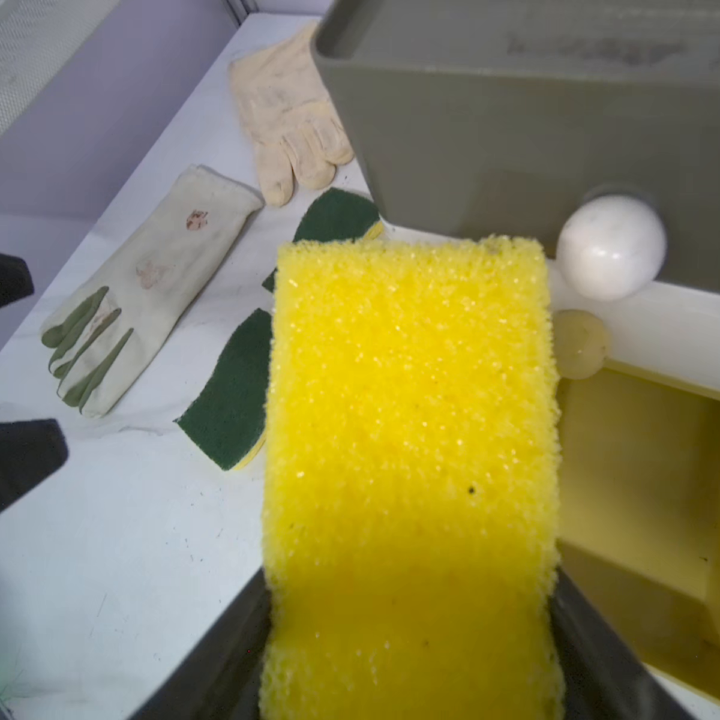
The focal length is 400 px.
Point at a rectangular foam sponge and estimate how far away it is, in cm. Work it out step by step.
Position in the image: (408, 437)
Endpoints: (264, 478), (557, 478)
Span in the image = 557 - 264 = 293 px
True span ≈ 6.4 cm
Depth = focal length · true span / span in the image = 400 · 6.4 / 293 = 8.7 cm
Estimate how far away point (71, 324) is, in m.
0.415
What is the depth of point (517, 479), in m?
0.084
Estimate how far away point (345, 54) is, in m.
0.131
